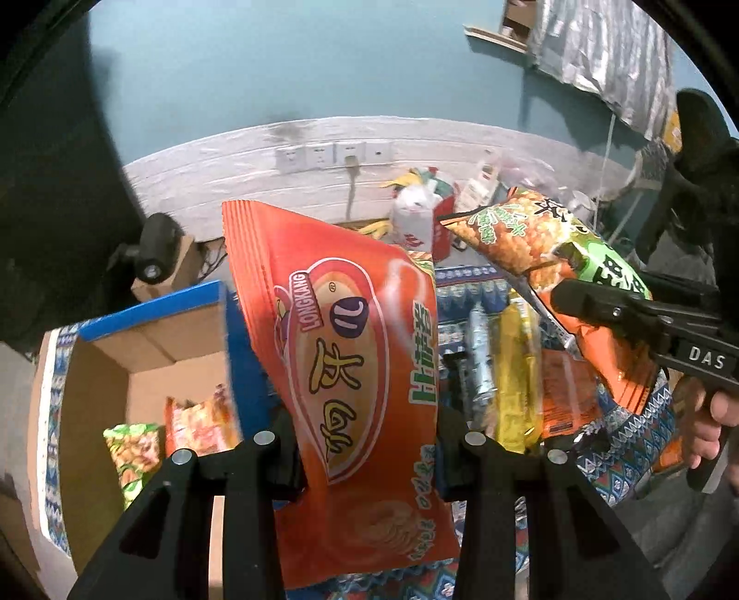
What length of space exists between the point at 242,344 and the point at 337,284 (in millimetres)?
184

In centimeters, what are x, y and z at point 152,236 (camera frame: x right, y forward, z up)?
(-65.2, 65.3, 22.8)

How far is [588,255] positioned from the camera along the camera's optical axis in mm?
116

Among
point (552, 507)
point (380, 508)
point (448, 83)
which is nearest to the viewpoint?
point (552, 507)

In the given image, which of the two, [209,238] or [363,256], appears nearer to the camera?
[363,256]

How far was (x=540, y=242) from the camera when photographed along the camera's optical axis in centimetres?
13.2

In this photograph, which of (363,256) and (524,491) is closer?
(524,491)

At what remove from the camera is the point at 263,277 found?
0.085m

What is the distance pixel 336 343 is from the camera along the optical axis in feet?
0.269

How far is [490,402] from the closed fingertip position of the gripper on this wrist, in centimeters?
17.3

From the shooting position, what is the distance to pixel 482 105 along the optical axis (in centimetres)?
63.3

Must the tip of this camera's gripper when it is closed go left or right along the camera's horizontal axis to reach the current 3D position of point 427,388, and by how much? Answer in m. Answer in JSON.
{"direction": "right", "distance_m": 0.020}

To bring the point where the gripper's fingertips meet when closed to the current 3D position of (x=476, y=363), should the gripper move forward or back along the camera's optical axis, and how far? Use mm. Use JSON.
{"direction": "forward", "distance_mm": 147}

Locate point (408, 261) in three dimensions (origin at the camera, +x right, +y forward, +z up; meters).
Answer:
(0.016, 0.111, 0.020)

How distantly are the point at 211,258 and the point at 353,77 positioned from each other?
0.739 metres

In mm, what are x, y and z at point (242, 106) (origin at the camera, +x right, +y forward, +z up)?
(-329, 545, 537)

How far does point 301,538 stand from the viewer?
63 millimetres

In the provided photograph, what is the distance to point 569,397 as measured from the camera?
257 mm

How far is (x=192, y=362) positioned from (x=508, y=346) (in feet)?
1.243

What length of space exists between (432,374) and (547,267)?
0.342ft

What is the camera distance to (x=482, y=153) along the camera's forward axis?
2.526ft

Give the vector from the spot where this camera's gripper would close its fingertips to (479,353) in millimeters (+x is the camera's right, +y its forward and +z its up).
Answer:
(119, 152, -10)

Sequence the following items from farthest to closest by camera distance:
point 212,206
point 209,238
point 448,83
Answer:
point 209,238 → point 212,206 → point 448,83

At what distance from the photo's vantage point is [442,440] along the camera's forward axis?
0.082 m

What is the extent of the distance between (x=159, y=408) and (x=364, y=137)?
0.796m

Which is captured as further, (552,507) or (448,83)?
(448,83)

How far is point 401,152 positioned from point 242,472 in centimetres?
88.4
